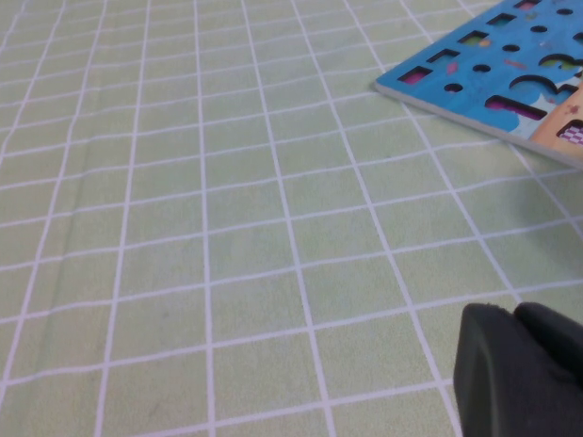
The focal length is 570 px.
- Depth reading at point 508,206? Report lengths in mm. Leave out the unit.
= 317
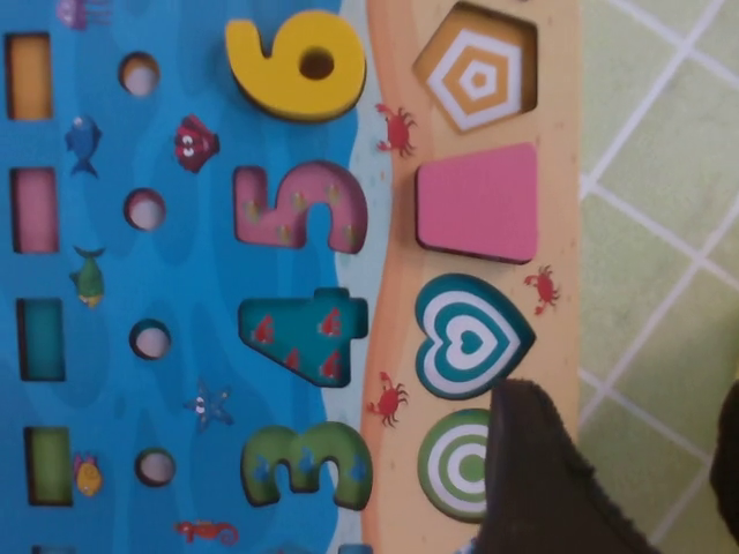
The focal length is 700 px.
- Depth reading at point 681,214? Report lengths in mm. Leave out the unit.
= 212
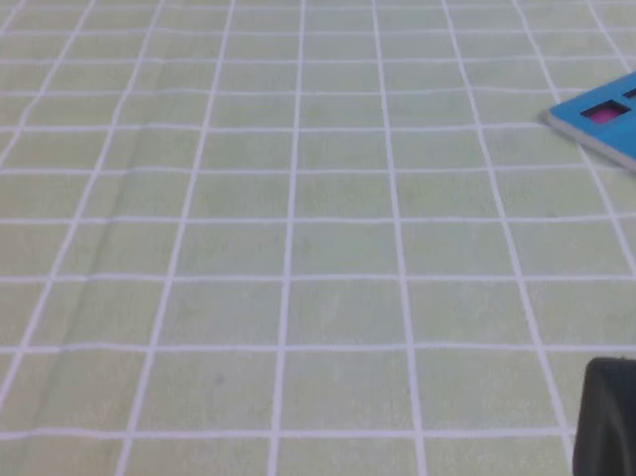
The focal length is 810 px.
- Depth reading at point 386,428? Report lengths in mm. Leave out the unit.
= 275
